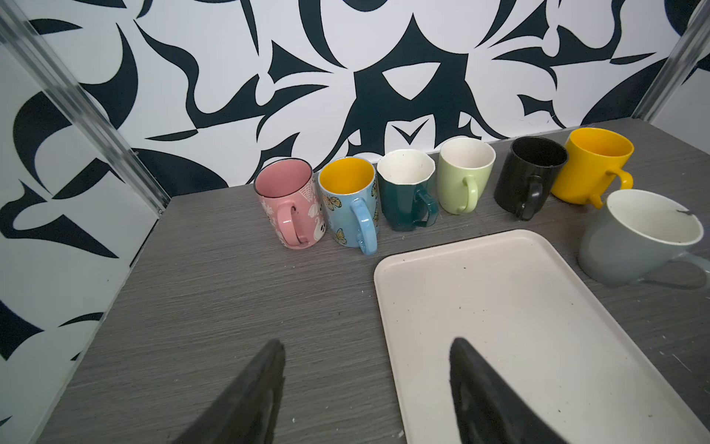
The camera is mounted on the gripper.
**Question:** distance camera the yellow mug at (600, 164)
(Unit: cm)
**Answer:** about 37.2 centimetres

**Question:** Estimate the camera's range to the black mug at (514, 193). (Unit: cm)
**Answer:** about 41.3 centimetres

**Question:** How wide is the butterfly mug at (346, 179) from the gripper's point of view in cm?
**Answer:** about 8.0 centimetres

